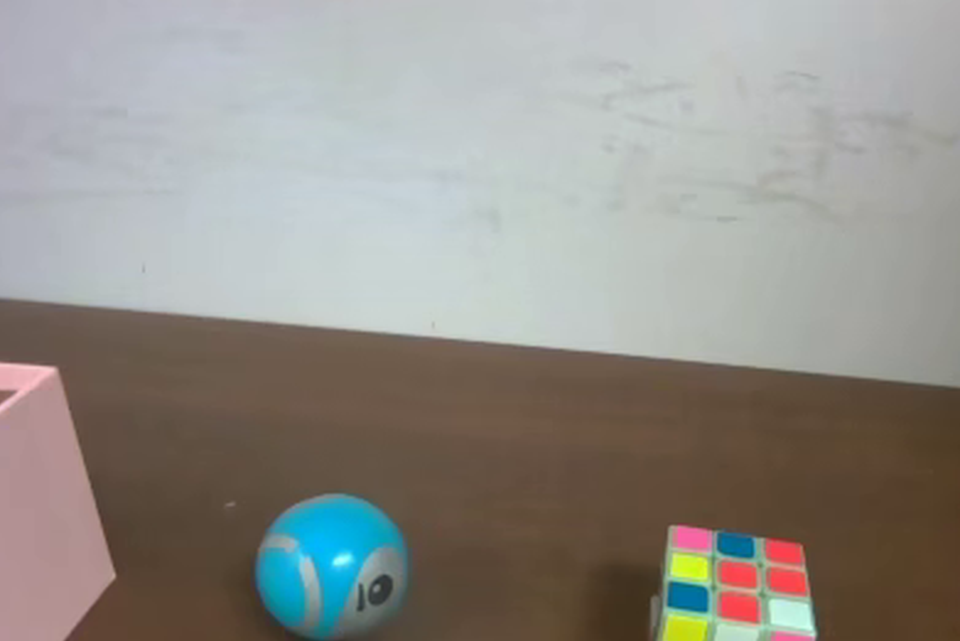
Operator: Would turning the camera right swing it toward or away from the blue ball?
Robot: Away from
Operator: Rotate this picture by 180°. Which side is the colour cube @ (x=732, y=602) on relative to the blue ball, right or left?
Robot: Left
